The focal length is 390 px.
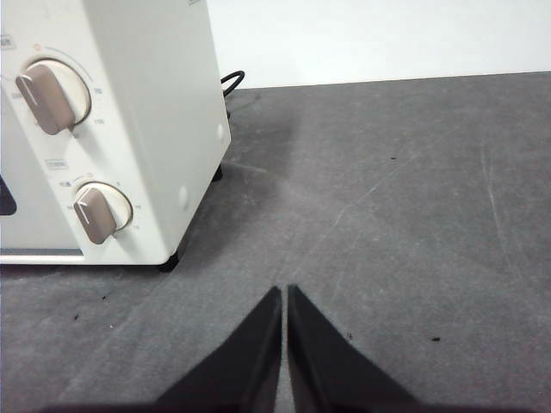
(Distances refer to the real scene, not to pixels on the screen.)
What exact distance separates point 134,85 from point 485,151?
1.214 ft

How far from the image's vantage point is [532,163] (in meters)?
0.402

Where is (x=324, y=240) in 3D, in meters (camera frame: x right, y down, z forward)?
(0.035, 0.030, 0.329)

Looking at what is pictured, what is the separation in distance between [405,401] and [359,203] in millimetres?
310

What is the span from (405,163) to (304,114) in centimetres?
20.4

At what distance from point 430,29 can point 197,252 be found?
0.529 meters

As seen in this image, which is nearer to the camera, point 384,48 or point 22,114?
point 22,114

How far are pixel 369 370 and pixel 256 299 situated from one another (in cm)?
21.1

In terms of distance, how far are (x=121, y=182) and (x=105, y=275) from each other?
11.1cm

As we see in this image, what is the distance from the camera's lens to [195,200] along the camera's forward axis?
32.7cm

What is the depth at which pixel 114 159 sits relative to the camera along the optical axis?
9.12 inches

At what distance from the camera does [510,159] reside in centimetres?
41.3

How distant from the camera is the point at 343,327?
0.831 ft

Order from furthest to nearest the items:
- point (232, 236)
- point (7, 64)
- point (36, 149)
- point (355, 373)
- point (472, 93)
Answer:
point (472, 93)
point (232, 236)
point (36, 149)
point (7, 64)
point (355, 373)

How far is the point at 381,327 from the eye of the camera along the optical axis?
0.251 m

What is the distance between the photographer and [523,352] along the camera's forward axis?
0.745ft

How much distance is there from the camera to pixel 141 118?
0.237 m

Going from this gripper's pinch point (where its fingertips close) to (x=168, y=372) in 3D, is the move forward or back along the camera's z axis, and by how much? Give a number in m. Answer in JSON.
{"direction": "forward", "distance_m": 0.114}

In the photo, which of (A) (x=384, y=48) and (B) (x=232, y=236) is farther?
(A) (x=384, y=48)

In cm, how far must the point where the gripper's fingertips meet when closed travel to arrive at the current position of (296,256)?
19.2

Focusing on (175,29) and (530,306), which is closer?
(530,306)

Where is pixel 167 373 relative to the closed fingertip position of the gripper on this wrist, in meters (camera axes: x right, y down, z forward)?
(-0.070, 0.072, 0.113)

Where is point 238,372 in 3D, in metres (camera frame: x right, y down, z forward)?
(-0.009, 0.032, 0.075)

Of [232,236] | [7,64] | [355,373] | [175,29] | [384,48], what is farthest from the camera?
[384,48]

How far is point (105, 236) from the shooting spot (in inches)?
9.71

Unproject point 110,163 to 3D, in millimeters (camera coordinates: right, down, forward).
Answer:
(-103, -25, 233)

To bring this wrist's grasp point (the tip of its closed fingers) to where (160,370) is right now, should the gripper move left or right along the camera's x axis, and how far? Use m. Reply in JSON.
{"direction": "left", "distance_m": 0.075}
